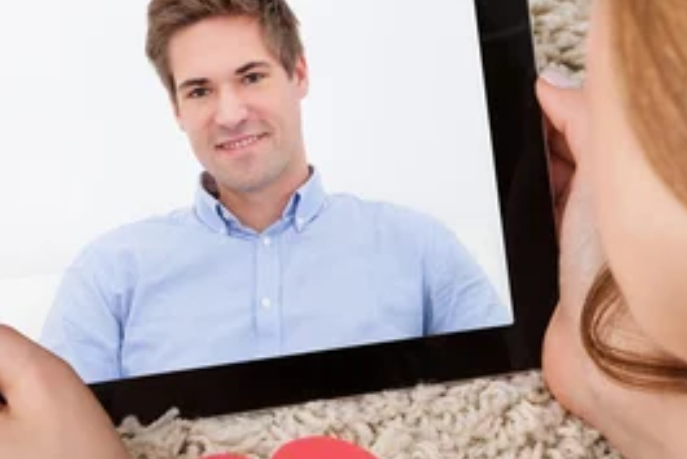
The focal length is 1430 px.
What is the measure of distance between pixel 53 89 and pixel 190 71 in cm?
7

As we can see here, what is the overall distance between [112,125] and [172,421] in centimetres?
15

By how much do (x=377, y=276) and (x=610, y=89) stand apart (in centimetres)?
26

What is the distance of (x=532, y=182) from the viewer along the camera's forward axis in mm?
745

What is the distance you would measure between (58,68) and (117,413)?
6.7 inches

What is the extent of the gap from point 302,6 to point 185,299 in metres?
0.16

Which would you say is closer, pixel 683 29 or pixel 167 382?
pixel 683 29

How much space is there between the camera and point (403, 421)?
74 cm

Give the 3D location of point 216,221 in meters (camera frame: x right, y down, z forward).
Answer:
(-0.06, 0.00, 0.71)

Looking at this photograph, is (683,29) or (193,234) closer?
(683,29)

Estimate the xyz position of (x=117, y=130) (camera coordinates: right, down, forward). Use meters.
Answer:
(-0.11, -0.05, 0.70)

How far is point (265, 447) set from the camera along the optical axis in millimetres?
721

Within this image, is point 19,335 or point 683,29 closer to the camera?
point 683,29

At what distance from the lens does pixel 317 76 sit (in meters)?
0.73

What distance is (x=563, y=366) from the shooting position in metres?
0.74

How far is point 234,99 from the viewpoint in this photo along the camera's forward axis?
71 centimetres

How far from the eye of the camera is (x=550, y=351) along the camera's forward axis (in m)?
0.74

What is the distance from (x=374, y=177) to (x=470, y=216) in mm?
55

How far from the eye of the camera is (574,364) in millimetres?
736

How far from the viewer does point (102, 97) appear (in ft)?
2.30

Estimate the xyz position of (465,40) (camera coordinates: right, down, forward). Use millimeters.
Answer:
(63, -98, 744)
